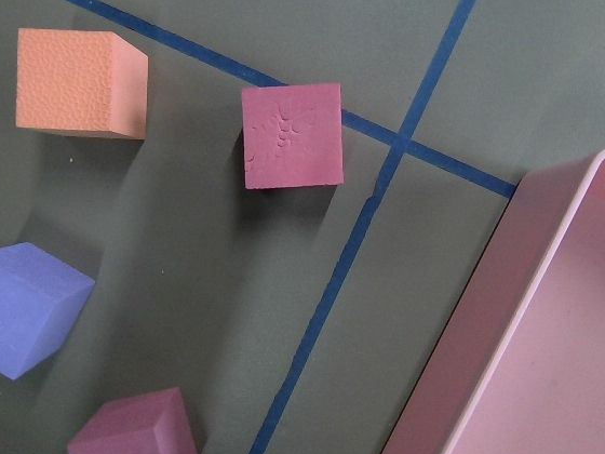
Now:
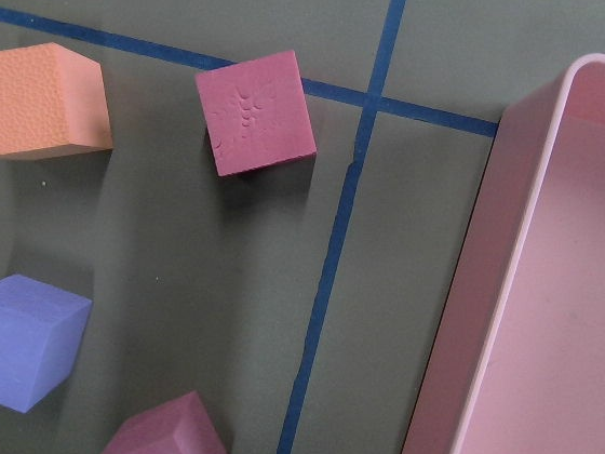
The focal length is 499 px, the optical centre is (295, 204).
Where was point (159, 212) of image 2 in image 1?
[177, 209]
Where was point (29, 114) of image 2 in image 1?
[76, 95]
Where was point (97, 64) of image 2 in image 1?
[146, 57]
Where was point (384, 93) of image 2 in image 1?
[414, 137]
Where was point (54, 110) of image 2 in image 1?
[100, 96]
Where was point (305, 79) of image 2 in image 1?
[342, 110]
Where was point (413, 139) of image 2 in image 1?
[433, 186]
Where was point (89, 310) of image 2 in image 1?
[90, 290]
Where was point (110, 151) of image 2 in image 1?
[141, 142]
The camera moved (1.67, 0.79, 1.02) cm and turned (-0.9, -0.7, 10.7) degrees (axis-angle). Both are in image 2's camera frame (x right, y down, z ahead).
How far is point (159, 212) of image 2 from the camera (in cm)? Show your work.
Same point in image 1: (177, 209)
Lens distortion: small
Corrected for the turn = (177, 209) rotated by (0.9, 0.7, -10.7) degrees = (186, 222)
Shift in x = 186 - 159 = 27 px
Pixels from centre = 186 - 295 = -109 px
Depth = (focal length * move right - pixels from centre * move ahead) / shift = (499 * 1.67 - (-109) * 1.02) / 27 = (833.33 - (-111.18)) / 27 = 944.51 / 27 = 35.0 cm
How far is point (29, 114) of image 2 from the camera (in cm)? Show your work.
Same point in image 1: (76, 95)
Lens distortion: small
Corrected for the turn = (76, 95) rotated by (0.9, 0.7, -10.7) degrees = (66, 129)
Shift in x = 66 - 29 = 37 px
Pixels from centre = 66 - 295 = -229 px
Depth = (focal length * move right - pixels from centre * move ahead) / shift = (499 * 1.67 - (-229) * 1.02) / 37 = (833.33 - (-233.58)) / 37 = 1066.91 / 37 = 28.8 cm
